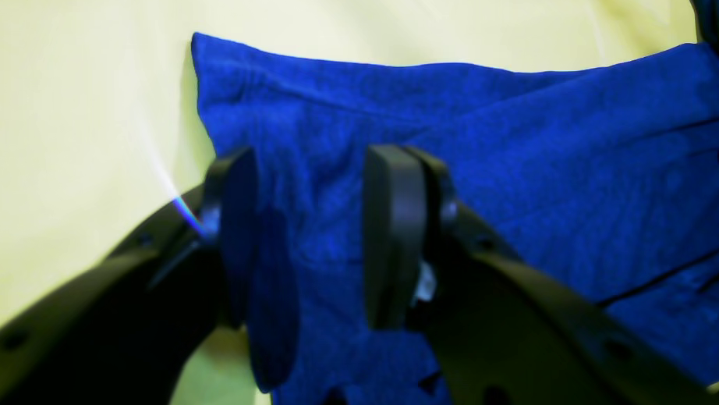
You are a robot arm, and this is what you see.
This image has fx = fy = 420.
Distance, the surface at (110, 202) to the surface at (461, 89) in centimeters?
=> About 16.9 centimetres
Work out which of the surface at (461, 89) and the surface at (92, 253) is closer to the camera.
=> The surface at (92, 253)
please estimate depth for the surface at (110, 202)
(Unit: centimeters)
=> About 14.2 centimetres
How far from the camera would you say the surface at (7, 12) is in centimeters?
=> About 13.1 centimetres
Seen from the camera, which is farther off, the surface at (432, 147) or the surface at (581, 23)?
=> The surface at (581, 23)
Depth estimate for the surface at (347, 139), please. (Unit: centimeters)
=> About 18.5 centimetres
